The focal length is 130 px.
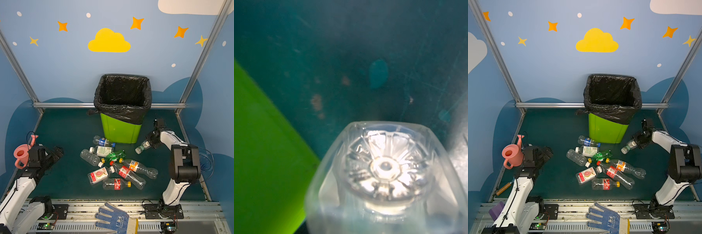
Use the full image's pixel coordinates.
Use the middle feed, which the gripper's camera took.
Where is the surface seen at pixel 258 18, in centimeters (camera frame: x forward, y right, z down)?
(13.9, -8.5, -8.7)

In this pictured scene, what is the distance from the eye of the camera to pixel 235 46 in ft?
0.569

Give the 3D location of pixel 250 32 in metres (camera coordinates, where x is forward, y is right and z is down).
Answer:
(0.152, -0.098, -0.080)

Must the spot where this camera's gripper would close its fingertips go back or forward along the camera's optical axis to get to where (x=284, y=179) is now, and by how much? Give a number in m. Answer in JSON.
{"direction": "forward", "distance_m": 0.040}

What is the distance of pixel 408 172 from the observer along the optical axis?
0.090 metres

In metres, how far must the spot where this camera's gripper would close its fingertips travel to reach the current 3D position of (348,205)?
0.032

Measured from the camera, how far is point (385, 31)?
0.081m

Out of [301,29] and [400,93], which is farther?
[301,29]

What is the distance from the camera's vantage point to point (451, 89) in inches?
2.79

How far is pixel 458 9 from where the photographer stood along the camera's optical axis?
5.7 cm

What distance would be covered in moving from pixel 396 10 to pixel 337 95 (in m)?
0.075

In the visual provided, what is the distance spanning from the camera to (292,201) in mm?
131

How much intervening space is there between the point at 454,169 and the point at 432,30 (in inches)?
3.62

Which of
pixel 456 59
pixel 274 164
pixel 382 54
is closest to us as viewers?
pixel 456 59

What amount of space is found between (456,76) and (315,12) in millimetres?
110

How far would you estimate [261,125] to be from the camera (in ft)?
0.494

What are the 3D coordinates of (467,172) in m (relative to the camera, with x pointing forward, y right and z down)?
(0.083, 0.084, 0.038)

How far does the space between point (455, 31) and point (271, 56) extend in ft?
0.530

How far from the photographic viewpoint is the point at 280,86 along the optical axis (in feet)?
0.516

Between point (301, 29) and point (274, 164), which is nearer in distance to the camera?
point (301, 29)

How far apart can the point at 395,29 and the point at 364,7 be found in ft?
0.084

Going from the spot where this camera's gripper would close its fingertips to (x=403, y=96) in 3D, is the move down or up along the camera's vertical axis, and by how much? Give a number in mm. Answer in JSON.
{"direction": "up", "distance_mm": 58}

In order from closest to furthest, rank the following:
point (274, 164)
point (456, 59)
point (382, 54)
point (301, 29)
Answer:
point (456, 59)
point (382, 54)
point (301, 29)
point (274, 164)

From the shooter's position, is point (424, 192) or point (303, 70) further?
point (303, 70)

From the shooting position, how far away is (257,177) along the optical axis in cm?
12.8

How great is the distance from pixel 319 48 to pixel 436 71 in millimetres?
93

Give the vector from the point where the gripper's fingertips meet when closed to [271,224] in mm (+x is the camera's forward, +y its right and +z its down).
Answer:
(23, -75, 31)
